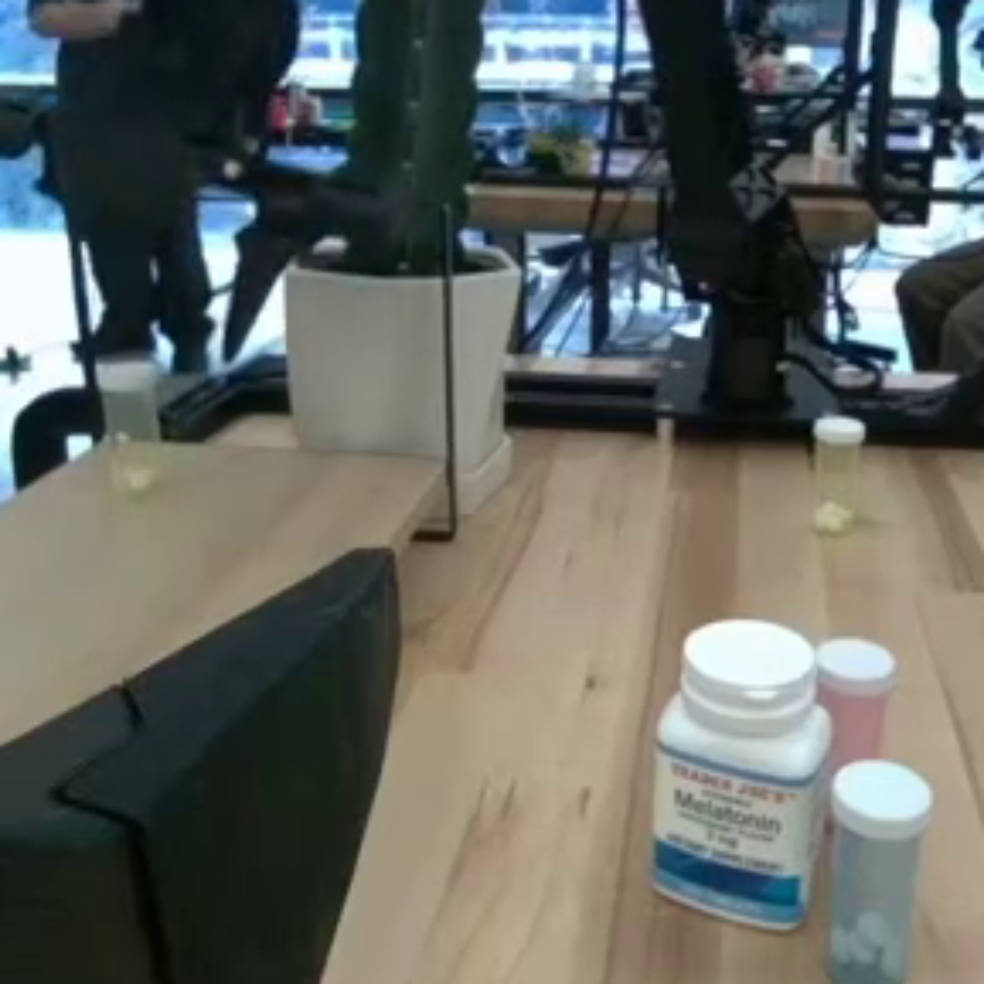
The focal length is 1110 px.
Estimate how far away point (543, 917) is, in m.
0.34
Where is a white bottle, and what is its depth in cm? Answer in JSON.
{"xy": [740, 737], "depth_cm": 31.5}
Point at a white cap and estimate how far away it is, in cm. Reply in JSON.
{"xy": [883, 798], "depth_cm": 29.6}
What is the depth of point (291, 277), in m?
0.59
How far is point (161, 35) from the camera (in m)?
0.42
